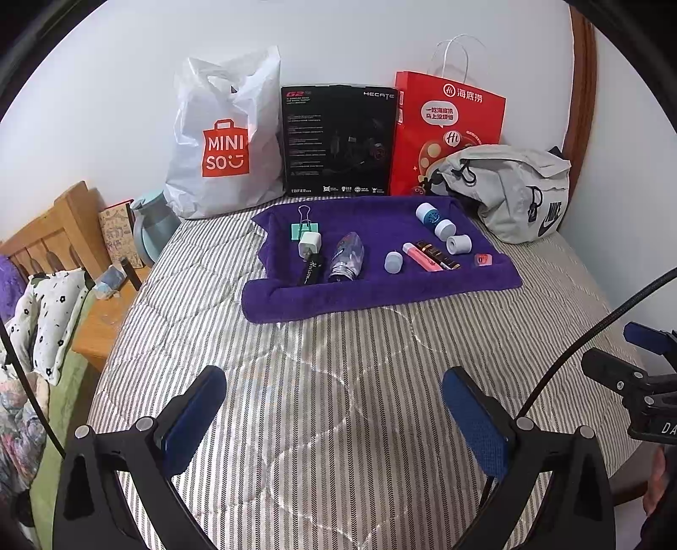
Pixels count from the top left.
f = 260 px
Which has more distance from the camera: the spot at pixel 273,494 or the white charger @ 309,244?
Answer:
The white charger @ 309,244
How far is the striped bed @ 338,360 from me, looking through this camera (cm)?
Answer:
26.3 cm
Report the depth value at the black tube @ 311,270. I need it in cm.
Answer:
32.9 cm
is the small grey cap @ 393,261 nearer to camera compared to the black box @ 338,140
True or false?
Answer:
True
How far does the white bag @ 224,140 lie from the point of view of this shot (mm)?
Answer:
349 mm
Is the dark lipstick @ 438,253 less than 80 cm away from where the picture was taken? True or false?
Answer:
True
